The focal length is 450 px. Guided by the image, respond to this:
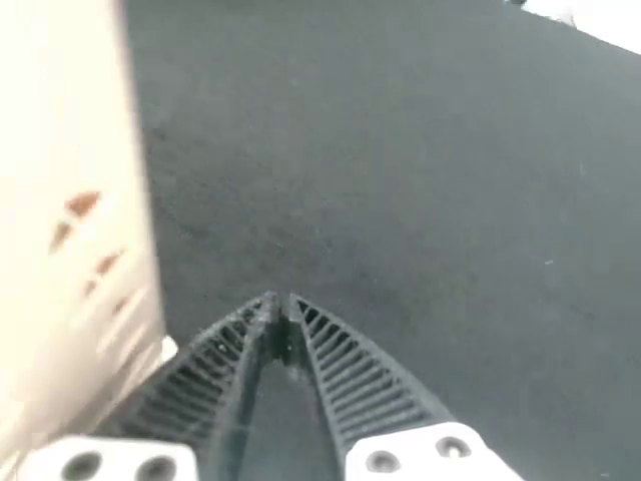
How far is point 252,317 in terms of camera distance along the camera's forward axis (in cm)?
11.8

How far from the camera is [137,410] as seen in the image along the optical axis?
85 mm

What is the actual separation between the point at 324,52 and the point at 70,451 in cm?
22.5

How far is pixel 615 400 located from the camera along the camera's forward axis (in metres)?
0.18

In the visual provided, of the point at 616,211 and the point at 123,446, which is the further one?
the point at 616,211

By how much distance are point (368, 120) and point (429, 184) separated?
0.04 m

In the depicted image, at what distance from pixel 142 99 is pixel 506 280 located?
0.593 feet

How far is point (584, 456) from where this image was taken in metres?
0.17

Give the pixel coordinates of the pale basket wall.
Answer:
(70,200)

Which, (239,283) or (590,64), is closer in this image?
(239,283)

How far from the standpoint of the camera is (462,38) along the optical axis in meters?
0.28

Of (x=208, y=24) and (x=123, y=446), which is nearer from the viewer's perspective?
(x=123, y=446)

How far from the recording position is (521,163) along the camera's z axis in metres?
0.23

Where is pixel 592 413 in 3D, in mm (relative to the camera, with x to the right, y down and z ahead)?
(107, 69, 175)

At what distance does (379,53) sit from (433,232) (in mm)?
115

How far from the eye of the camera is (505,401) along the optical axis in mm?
171

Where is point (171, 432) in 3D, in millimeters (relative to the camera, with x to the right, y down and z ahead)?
(-25, 35, 81)

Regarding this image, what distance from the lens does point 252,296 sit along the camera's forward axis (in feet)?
0.56
